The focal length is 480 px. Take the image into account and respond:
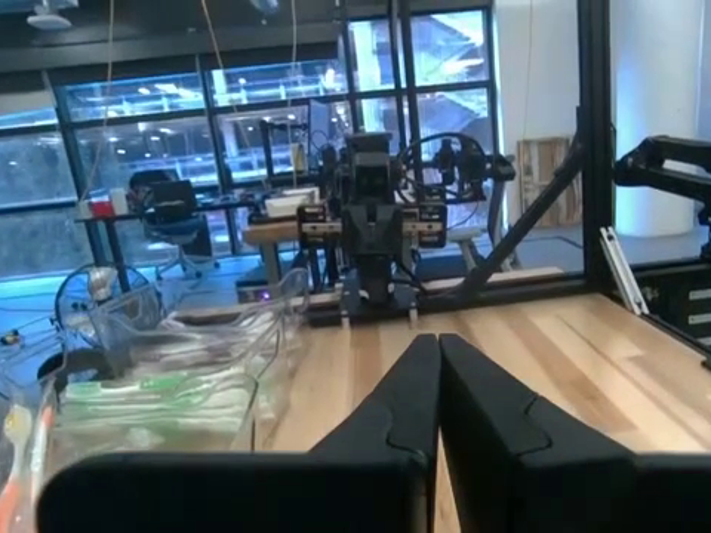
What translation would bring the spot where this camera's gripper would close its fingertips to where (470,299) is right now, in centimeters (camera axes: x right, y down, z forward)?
(16.6, 3.4, 65.5)

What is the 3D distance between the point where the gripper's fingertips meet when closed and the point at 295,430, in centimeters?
41.8

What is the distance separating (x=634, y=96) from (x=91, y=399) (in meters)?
4.083

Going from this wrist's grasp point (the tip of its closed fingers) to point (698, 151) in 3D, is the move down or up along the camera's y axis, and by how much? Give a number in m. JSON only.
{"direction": "up", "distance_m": 0.201}

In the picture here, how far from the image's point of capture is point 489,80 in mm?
4149

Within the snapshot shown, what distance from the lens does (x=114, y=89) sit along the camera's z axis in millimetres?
4245

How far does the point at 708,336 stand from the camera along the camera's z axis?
29.53 inches

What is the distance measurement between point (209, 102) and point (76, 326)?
12.913 ft

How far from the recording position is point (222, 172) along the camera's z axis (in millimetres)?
4310

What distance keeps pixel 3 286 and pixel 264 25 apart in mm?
3241

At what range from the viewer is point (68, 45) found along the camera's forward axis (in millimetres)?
4187

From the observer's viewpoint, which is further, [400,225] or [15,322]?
[15,322]

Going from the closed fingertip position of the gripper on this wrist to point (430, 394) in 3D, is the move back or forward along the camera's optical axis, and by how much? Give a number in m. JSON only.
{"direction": "back", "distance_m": 0.034}

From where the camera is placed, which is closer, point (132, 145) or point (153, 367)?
point (153, 367)

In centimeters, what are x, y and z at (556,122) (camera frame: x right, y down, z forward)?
(179.6, -129.3, 413.9)

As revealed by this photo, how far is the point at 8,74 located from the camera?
4.253 meters

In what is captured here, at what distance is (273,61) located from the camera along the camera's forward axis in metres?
4.120

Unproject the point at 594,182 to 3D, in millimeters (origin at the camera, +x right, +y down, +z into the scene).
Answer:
(372, -130, 713)

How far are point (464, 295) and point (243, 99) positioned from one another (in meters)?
3.885

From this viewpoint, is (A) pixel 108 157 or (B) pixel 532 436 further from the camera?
(A) pixel 108 157

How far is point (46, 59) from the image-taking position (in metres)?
4.216

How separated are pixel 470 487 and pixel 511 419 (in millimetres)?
21

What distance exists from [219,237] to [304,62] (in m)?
1.641

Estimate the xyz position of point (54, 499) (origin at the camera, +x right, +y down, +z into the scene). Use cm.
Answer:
(-2.2, 1.7, 3.6)

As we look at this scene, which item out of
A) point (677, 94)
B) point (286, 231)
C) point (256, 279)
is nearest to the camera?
point (286, 231)

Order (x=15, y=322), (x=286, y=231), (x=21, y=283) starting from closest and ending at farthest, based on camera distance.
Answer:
1. (x=286, y=231)
2. (x=15, y=322)
3. (x=21, y=283)

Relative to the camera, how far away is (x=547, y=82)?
13.392 ft
